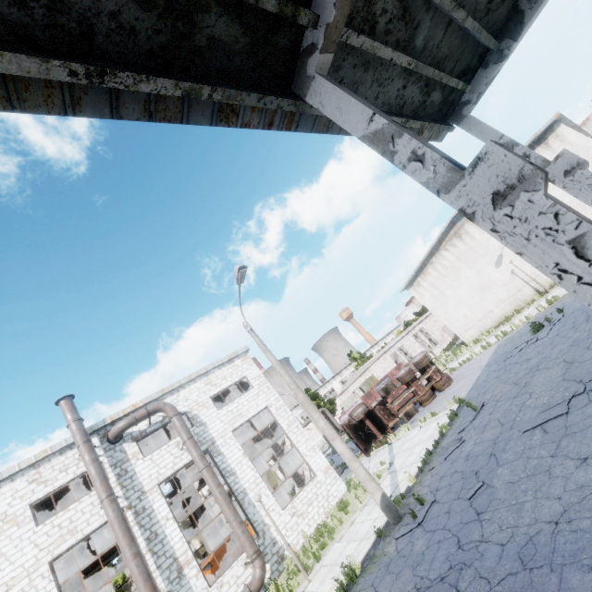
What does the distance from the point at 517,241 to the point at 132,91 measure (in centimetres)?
480

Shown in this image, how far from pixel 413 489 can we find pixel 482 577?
19.3ft

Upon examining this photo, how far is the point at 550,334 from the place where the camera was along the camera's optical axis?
1380 centimetres

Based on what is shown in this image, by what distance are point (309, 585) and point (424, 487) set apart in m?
5.57

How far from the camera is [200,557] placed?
57406 mm

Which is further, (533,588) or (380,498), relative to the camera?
(380,498)

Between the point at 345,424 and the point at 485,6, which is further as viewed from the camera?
the point at 345,424

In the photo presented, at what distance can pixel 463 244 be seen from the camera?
2525 cm

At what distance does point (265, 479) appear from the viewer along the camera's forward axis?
27.9m

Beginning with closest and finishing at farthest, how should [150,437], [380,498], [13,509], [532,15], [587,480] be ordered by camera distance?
[587,480] → [532,15] → [380,498] → [13,509] → [150,437]

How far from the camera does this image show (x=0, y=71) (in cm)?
256

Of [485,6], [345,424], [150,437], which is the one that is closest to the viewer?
[485,6]

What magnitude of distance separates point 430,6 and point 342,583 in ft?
46.7

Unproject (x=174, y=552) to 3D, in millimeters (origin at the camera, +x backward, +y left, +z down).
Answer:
(-13703, 5631, 11883)

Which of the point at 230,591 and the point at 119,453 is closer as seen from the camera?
the point at 230,591

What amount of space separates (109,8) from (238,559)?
63.4ft

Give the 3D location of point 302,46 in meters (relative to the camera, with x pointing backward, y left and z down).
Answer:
(-4.45, -0.09, -3.75)

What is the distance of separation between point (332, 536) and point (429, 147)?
15.2 meters

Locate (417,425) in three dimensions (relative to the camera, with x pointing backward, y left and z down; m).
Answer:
(-18.34, -7.54, 8.00)

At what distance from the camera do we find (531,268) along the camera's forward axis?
22.5 m

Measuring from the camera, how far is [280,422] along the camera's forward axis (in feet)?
63.8

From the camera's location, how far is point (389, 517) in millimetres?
9727

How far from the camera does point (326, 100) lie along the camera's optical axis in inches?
175
